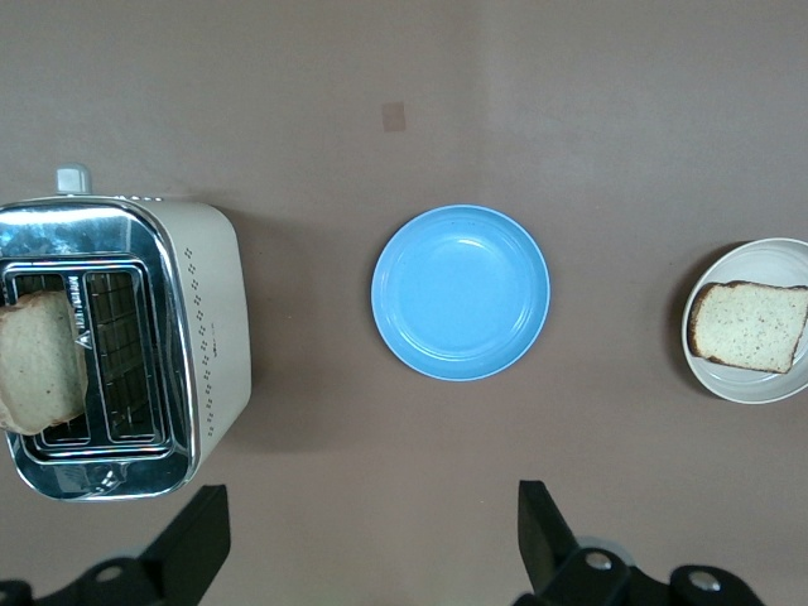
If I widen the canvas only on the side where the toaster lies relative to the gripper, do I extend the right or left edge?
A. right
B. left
B
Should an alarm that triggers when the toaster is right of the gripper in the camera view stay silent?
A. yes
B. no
A
